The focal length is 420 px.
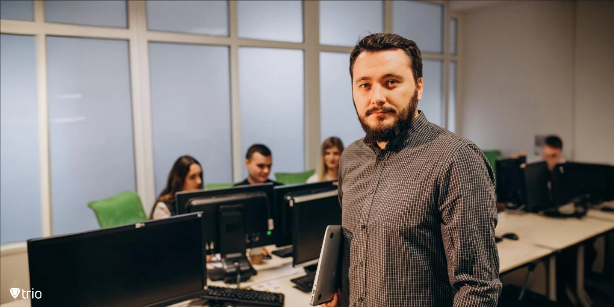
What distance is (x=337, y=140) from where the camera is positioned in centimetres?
376

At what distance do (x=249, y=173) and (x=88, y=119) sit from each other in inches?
62.4

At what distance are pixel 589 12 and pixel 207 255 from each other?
18.5ft

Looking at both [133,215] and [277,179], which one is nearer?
[133,215]

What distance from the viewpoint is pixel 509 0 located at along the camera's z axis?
568 centimetres

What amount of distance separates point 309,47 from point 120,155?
2412 mm

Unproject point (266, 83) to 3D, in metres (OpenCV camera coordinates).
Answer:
(-0.46, -0.80, 4.76)

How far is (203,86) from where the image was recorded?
4312mm

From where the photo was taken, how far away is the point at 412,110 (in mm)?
1319

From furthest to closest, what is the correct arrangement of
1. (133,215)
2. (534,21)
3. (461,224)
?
(534,21)
(133,215)
(461,224)

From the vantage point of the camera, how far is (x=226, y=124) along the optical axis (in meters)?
4.51

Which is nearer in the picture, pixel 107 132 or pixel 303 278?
pixel 303 278

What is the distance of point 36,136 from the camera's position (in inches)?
138

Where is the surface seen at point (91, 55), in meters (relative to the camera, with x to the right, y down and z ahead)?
(-1.92, -0.87, 3.71)

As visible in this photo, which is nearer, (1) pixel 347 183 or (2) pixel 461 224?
(2) pixel 461 224

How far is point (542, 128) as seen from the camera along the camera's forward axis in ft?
18.6

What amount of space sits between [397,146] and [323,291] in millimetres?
569

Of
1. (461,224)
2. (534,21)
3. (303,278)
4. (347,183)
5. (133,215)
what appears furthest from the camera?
(534,21)

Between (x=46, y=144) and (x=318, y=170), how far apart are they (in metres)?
2.34

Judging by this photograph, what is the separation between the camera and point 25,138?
11.4ft

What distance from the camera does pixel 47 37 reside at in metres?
3.51

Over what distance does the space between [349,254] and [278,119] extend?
353 cm

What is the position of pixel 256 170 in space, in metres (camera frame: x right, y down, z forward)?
(-0.40, 0.13, 3.30)
